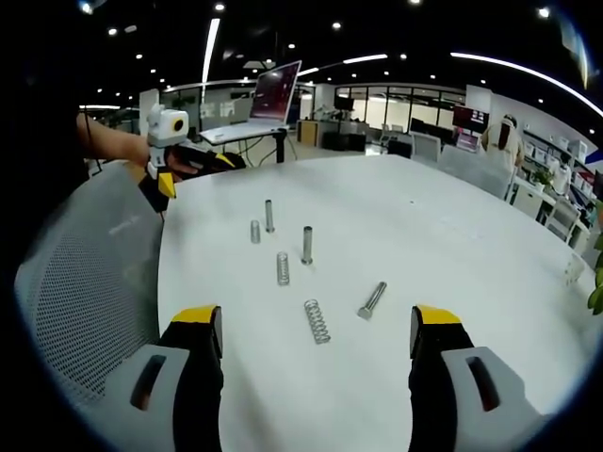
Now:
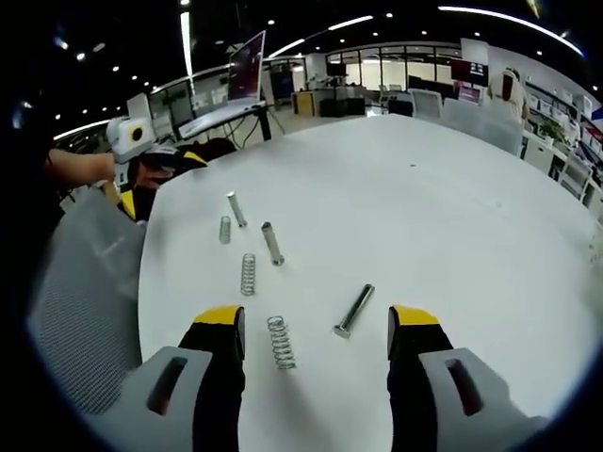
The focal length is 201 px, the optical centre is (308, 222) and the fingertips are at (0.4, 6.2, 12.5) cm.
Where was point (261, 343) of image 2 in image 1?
[296, 323]
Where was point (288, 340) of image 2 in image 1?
[322, 320]
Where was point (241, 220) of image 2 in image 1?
[270, 226]
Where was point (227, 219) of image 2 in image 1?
[256, 223]
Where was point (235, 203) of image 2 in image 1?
[269, 208]
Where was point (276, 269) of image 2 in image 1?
[305, 267]
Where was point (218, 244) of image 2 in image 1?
[247, 243]
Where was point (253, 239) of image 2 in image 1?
[282, 243]
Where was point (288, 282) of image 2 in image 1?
[317, 277]
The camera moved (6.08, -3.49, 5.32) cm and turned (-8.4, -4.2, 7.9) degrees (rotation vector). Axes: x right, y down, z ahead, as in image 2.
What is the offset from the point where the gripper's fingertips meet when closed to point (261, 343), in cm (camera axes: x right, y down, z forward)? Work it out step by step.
In image 1: (296, 323)
Lens distortion: too large to triangulate
Depth by eye ≈ 15.9 cm
Right of the camera ≈ -4.4 cm
Down from the camera ≈ 11.3 cm
Offset = (right, down, depth) − fingertips = (-4.4, 11.3, 15.9) − (0.4, 6.2, 12.5) = (-4.8, 5.1, 3.4) cm
Between the fingers? no
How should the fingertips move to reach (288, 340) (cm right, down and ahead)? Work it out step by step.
In image 1: (322, 320)
Lens distortion: too large to triangulate
Depth by eye ≈ 16.0 cm
Right of the camera ≈ -1.8 cm
Down from the camera ≈ 10.8 cm
Offset = (right, down, depth) − fingertips = (-1.8, 10.8, 16.0) − (0.4, 6.2, 12.5) = (-2.2, 4.6, 3.5) cm
Between the fingers? no
